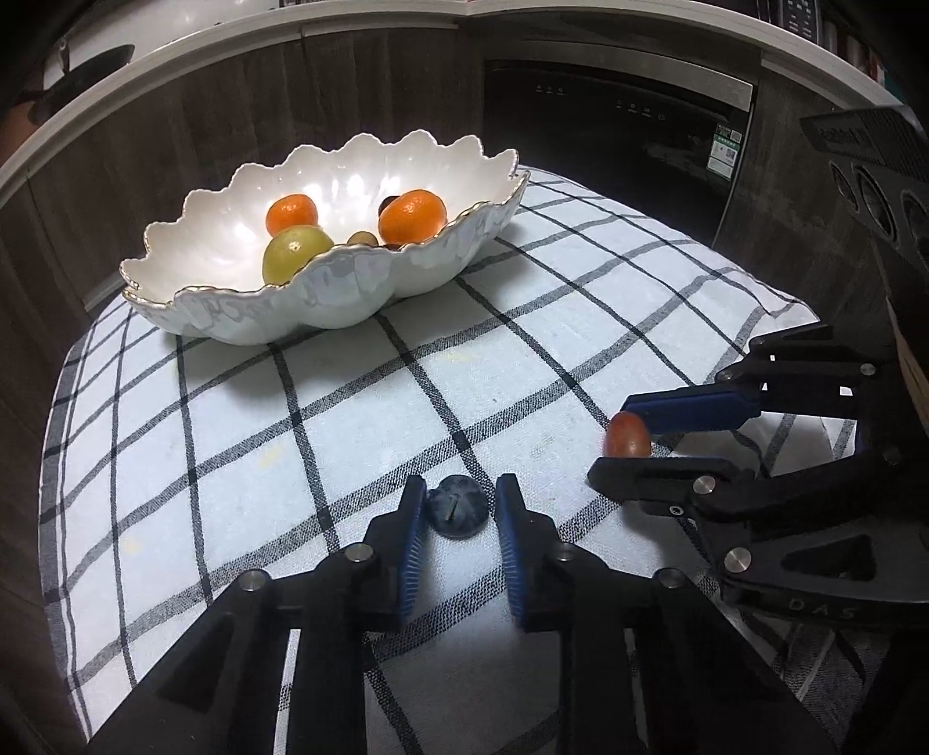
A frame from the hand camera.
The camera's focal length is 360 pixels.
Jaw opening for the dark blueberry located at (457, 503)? 2.2 cm.
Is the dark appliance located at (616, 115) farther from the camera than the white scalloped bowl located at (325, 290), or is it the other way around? The dark appliance.
